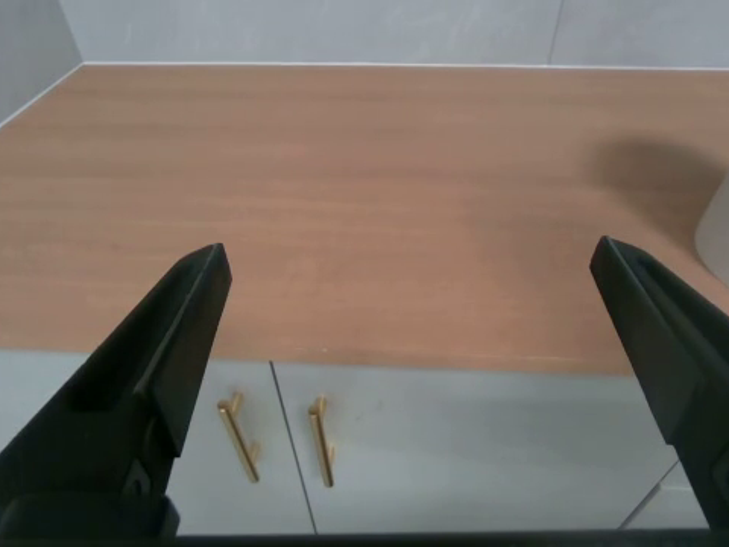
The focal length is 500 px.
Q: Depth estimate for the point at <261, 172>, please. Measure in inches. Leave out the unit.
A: 22.3
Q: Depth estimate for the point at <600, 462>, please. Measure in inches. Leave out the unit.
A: 19.3
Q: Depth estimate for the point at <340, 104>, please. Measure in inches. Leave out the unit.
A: 27.3
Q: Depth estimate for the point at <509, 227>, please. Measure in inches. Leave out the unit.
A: 19.1
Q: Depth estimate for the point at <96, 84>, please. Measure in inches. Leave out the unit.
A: 29.9
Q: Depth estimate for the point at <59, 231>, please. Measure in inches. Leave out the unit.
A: 19.6
